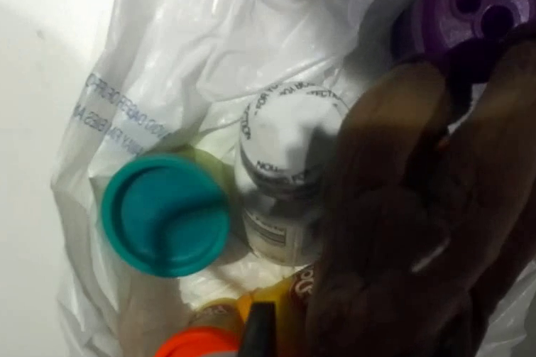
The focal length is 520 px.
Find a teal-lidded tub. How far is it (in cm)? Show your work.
Location: (164, 216)
Endpoints: (100, 217), (232, 209)
Size in the image = √((232 - 100)² + (217 - 209)²) = 132 px
Physical size ≈ 5.1 cm
Distance = focal length × physical size / size in the image = 520 × 5.1 / 132 = 20.1 cm
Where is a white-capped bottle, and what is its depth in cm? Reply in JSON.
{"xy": [289, 145], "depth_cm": 20.3}
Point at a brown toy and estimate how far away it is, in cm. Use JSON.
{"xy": [384, 240], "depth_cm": 15.0}
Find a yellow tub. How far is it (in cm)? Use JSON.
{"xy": [285, 304], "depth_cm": 24.2}
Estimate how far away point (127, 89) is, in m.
0.209
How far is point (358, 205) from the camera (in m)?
0.154
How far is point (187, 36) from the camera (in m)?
0.215
